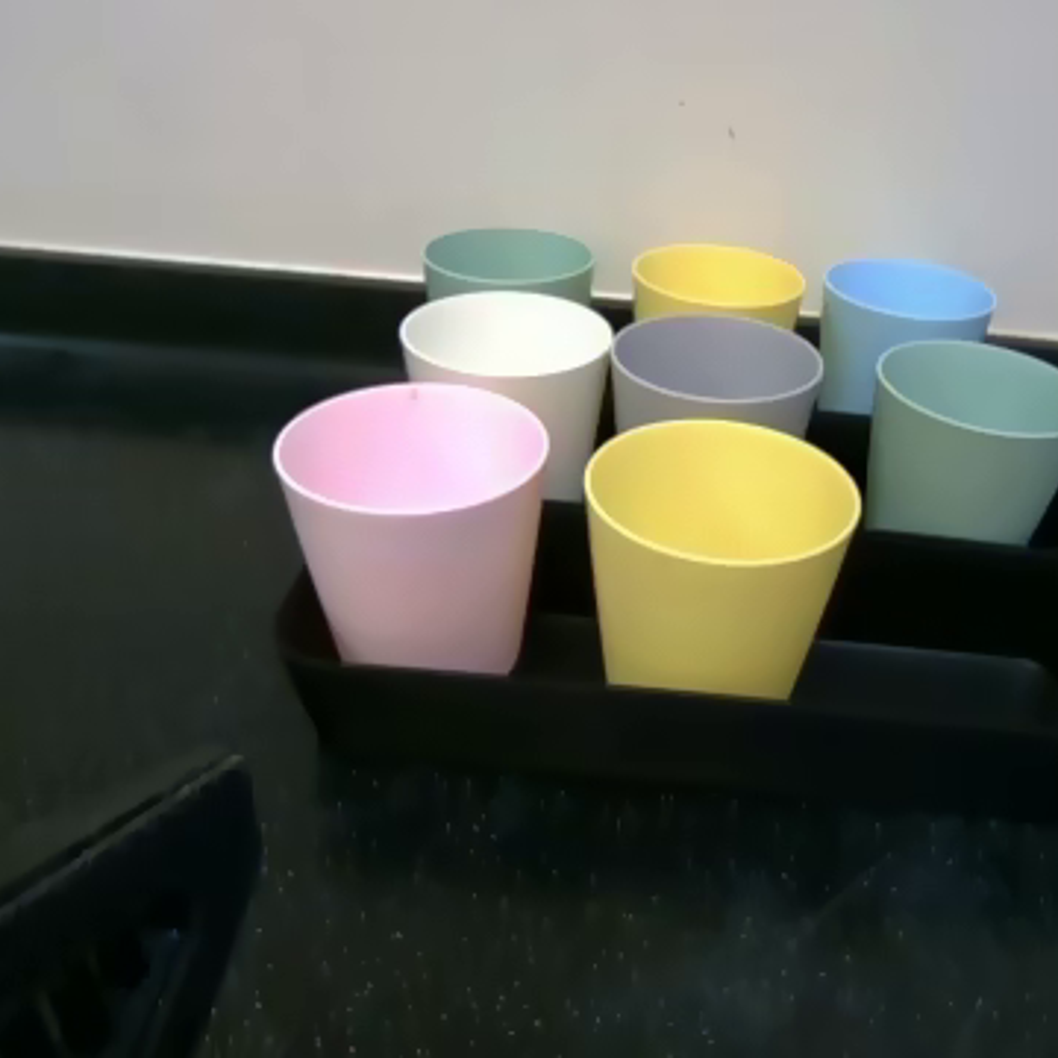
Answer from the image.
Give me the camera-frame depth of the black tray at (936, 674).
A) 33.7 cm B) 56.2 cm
A)
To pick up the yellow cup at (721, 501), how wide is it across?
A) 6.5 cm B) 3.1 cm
A)
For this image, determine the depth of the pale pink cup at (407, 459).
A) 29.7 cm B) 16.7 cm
A)
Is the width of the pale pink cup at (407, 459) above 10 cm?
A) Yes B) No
B)
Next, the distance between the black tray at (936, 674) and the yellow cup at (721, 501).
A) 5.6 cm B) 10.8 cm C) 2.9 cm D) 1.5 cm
B)
